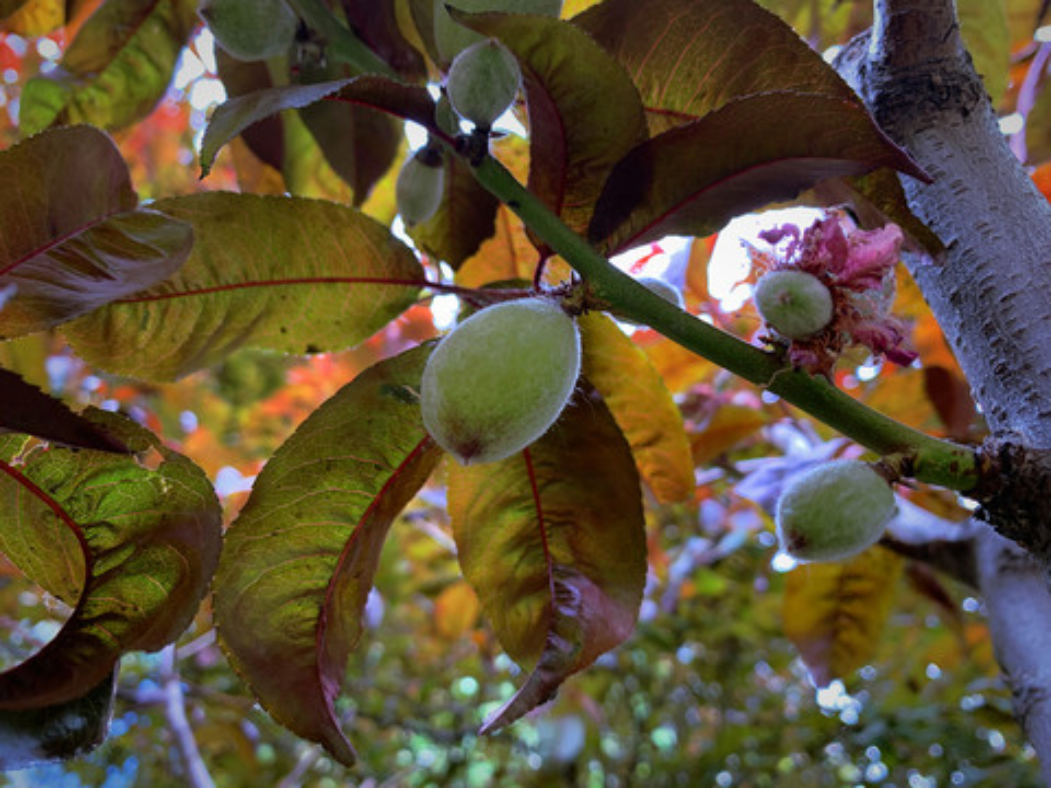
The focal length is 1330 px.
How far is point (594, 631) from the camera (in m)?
0.249
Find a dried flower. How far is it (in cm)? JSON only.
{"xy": [846, 285], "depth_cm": 23.7}
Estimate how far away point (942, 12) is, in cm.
24.9
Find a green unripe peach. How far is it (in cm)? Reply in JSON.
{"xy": [500, 379], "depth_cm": 20.7}
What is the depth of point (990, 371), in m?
0.232
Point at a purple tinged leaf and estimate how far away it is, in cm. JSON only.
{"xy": [320, 543], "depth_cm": 24.8}
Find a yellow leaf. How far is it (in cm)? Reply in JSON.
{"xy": [640, 408], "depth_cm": 29.6}
